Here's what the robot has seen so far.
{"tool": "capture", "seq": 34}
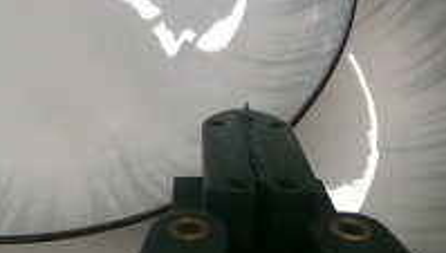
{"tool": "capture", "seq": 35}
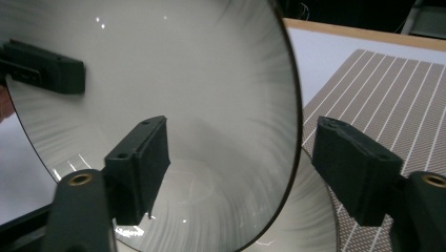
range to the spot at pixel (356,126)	22 cm.
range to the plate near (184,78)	12 cm.
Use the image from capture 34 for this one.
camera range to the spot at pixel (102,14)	16 cm.
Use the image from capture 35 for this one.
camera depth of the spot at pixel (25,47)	13 cm.
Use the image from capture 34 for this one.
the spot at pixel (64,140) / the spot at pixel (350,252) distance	9 cm.
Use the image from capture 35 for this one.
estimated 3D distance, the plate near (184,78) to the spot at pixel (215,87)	2 cm.
